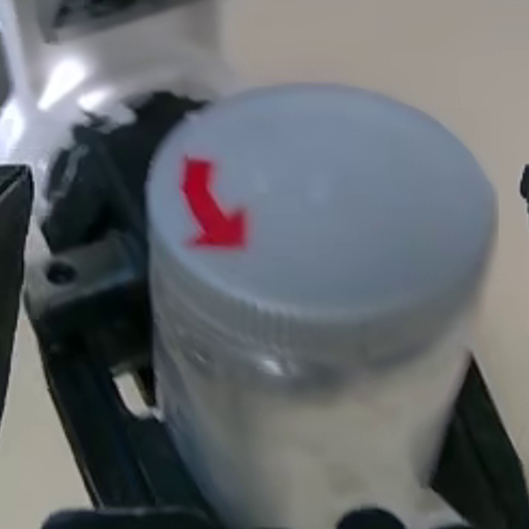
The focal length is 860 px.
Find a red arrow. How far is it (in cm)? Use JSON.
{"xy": [219, 227], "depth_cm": 12.0}
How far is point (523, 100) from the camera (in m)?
0.45
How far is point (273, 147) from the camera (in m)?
0.13
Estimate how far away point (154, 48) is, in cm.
19.2
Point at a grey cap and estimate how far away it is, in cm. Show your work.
Pixel: (320, 216)
Endpoints: (150, 224), (493, 224)
Size in the image = 493 - 150 = 343 px
Physical size ~ 4.8 cm
Distance from the camera = focal length * physical size / size in the image = 860 * 4.8 / 343 = 12.0 cm
